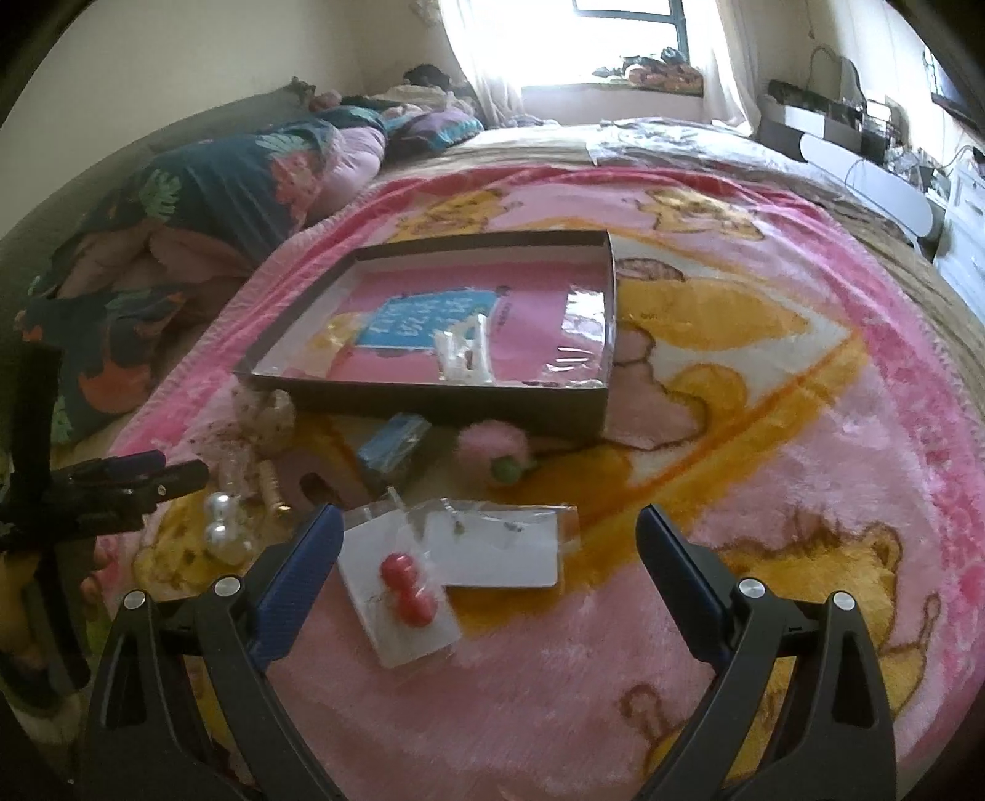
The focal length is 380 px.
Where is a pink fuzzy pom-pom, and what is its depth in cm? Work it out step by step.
Position in the image: (494, 451)
Edges: (458, 462), (528, 444)
Size in the image = √((528 − 458)² + (462 − 444)²) = 72 px
Real size ≈ 3.7 cm
Distance = focal length × real size ÷ size in the image = 380 × 3.7 ÷ 72 = 19.5 cm
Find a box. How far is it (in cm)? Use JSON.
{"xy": [545, 288], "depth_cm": 33.6}
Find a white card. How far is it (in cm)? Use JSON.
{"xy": [473, 549], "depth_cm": 16.6}
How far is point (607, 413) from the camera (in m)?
0.231
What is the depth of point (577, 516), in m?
0.179
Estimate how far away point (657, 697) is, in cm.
11.0
